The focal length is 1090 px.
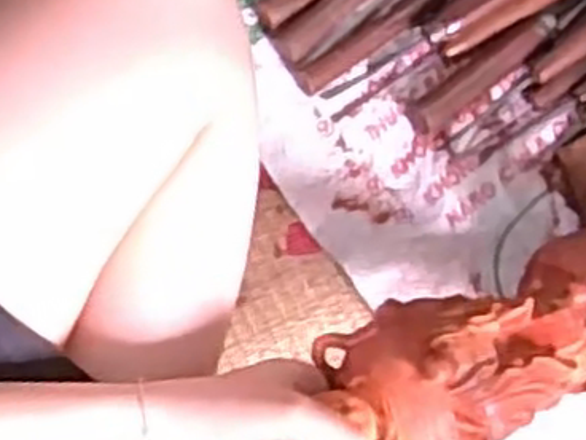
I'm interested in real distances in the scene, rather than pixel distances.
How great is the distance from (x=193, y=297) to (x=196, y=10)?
135mm

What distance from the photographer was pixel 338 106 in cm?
66.9

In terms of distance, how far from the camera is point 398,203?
0.660m

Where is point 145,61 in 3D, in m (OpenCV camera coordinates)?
(-0.067, -0.072, 0.487)

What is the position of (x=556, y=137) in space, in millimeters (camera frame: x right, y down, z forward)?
(158, -50, 675)

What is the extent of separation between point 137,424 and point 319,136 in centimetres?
25.8

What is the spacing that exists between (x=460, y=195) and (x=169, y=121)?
0.731 ft

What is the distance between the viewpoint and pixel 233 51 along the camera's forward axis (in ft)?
1.703

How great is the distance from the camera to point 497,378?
51.8cm

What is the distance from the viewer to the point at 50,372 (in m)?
0.469

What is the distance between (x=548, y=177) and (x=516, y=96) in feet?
0.172

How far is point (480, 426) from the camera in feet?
1.696

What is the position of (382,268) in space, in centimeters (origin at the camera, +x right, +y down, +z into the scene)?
(5.2, 2.8, 64.7)

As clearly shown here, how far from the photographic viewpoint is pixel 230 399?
475mm

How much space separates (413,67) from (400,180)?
7.2 cm

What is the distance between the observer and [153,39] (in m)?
0.490

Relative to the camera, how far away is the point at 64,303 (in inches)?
18.97

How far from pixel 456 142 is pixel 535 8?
9.6cm
